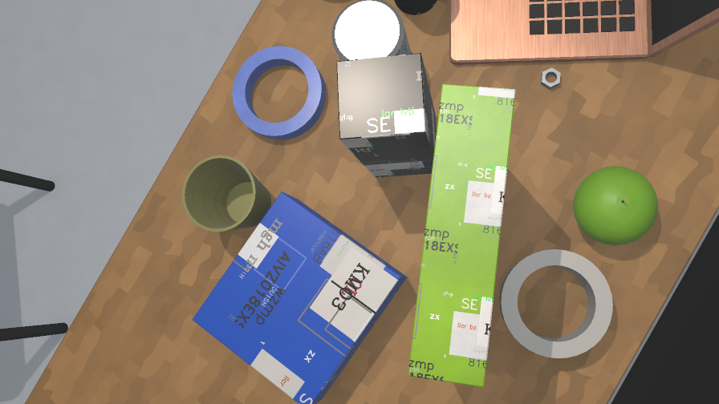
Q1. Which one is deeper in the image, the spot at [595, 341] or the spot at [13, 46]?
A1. The spot at [13, 46] lies farther out.

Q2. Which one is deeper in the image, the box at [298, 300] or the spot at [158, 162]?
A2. The spot at [158, 162] lies farther out.

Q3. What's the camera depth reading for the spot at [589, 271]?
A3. Its depth is about 0.67m.

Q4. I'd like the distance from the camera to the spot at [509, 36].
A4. It's about 0.75m away.

